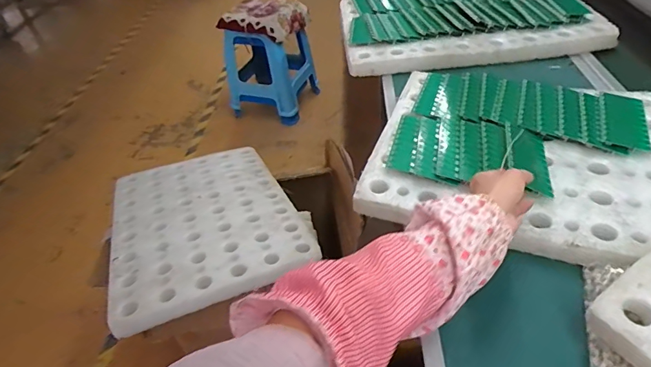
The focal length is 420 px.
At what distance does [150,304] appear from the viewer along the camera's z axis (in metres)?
0.71

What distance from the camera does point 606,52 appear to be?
2.944ft

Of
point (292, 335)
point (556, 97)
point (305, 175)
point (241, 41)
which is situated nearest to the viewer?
point (292, 335)

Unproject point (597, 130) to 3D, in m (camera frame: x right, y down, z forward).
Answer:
(0.395, -0.078, 0.615)

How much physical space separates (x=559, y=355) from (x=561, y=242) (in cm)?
13.1

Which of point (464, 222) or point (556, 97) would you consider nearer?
point (464, 222)

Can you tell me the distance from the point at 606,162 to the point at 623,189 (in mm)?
55

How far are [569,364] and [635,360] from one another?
2.72 inches

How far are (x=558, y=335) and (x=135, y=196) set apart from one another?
0.92 meters

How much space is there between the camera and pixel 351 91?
215.3cm

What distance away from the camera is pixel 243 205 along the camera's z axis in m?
0.93

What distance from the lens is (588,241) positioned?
1.632 feet

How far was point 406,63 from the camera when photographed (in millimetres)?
878

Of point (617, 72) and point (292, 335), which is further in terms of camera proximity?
point (617, 72)

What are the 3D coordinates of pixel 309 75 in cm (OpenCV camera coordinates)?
(-8.8, -57.7, 226.5)

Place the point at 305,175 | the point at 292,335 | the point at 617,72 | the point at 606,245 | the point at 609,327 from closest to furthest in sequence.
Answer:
1. the point at 292,335
2. the point at 609,327
3. the point at 606,245
4. the point at 617,72
5. the point at 305,175

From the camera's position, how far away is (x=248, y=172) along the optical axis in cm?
107.7

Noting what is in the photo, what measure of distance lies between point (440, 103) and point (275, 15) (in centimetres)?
142.9

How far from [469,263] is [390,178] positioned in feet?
0.81

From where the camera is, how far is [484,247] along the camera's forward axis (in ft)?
1.30

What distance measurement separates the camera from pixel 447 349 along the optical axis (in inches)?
17.60

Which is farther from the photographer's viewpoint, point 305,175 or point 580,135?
point 305,175

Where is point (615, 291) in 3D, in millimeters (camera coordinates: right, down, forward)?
(281, 104, 408)
